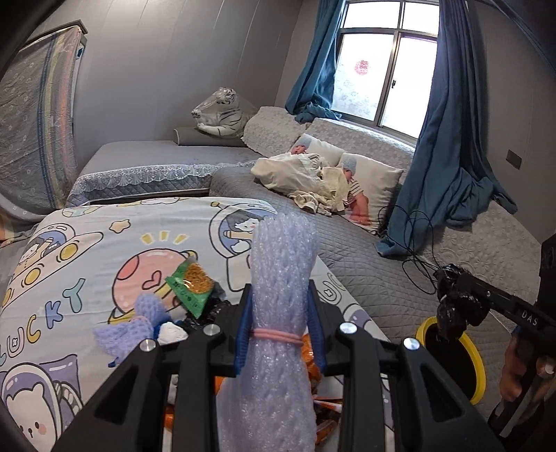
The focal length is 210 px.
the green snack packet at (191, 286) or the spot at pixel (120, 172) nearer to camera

the green snack packet at (191, 286)

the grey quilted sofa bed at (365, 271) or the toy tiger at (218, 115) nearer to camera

the grey quilted sofa bed

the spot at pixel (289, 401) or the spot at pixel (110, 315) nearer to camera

the spot at pixel (289, 401)

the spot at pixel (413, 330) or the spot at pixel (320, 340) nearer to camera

the spot at pixel (320, 340)

